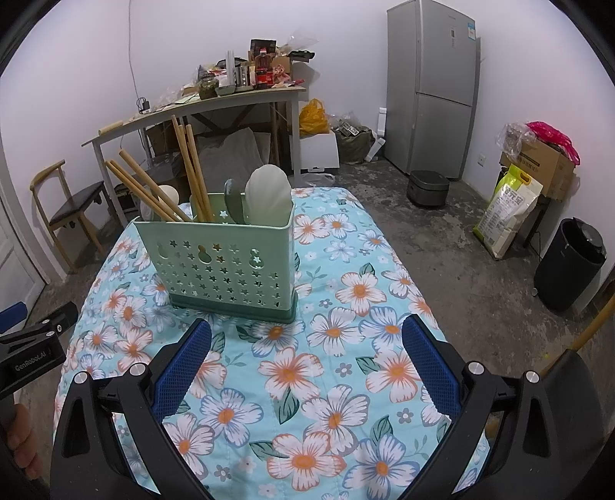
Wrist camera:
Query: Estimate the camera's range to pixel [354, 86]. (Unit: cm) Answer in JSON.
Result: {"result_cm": 177.3}
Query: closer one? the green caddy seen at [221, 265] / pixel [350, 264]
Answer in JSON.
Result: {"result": "green caddy seen at [221, 265]"}
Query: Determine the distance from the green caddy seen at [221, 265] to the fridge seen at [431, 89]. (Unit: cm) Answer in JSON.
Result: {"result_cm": 194.7}
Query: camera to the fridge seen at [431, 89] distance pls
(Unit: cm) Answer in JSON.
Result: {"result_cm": 127.8}
